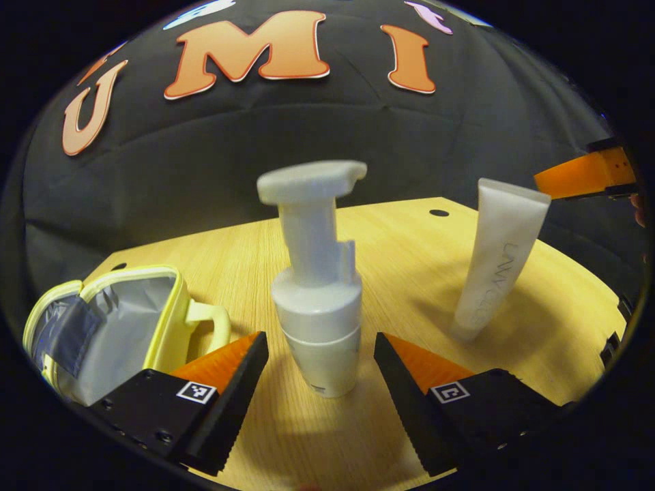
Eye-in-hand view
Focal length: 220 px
Query: Find how much deeper the spot at pixel <458, 163> is than the spot at pixel <363, 100> in this image.
A. 16.0 centimetres
B. 94.3 centimetres
C. 52.2 centimetres
D. 28.9 centimetres
Result: A. 16.0 centimetres
Query: Would the spot at pixel <358, 187> be farther from the viewpoint than the spot at pixel <285, 124>?
A. Yes
B. No
Result: A. Yes
Query: What distance separates the spot at pixel <288, 378> from the camera?
A. 52.5 centimetres
B. 9.2 centimetres
C. 29.4 centimetres
D. 16.5 centimetres
Result: D. 16.5 centimetres
Query: farther from camera: the spot at pixel <250, 298> or the spot at pixel <203, 310>?
A. the spot at pixel <203, 310>
B. the spot at pixel <250, 298>
Result: B. the spot at pixel <250, 298>
Query: Measure the straight-line distance from the spot at pixel <363, 100> to the spot at pixel <285, 124>.
A. 20.4 centimetres
B. 41.9 centimetres
Result: A. 20.4 centimetres
